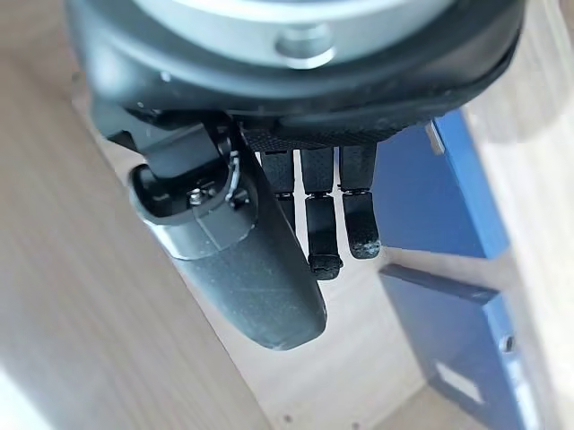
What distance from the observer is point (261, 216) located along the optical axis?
0.060 meters

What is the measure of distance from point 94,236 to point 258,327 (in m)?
0.260

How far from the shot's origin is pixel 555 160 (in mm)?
234

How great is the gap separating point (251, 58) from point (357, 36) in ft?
0.055

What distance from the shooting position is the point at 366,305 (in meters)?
0.484

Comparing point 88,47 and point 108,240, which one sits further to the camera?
point 108,240

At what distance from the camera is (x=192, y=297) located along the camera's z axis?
0.381 meters

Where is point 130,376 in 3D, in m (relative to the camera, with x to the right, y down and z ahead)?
(-0.125, 0.124, 0.220)

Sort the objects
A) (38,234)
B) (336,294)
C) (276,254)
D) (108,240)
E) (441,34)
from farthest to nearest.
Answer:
(336,294)
(108,240)
(38,234)
(276,254)
(441,34)

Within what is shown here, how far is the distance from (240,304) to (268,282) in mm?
10

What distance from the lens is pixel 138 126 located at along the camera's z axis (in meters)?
0.052

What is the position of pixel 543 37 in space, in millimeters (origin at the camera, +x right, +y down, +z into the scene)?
(194, -139, 201)

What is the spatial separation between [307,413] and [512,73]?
0.541 m

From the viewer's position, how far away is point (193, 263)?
6.1 centimetres

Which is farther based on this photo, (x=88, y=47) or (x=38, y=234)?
(x=38, y=234)

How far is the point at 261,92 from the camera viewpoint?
0.153 ft

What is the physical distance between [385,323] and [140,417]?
411mm

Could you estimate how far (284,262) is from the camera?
69 mm

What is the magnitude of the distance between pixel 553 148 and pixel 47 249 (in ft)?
1.366

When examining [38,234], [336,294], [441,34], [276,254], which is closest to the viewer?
[441,34]

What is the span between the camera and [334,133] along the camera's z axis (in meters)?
0.068

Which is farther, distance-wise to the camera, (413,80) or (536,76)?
(536,76)

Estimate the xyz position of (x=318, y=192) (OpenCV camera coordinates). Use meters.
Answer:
(0.018, -0.017, 0.153)
